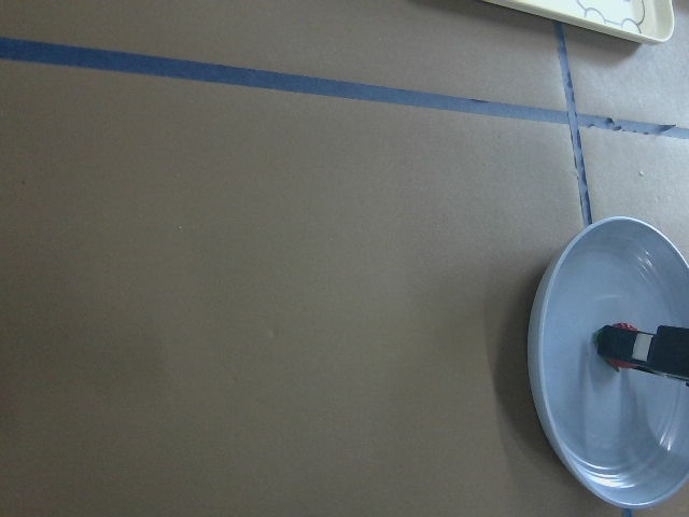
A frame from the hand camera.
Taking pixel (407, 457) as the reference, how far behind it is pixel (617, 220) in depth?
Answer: 73mm
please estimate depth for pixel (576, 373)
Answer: 349mm
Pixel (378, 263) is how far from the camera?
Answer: 290mm
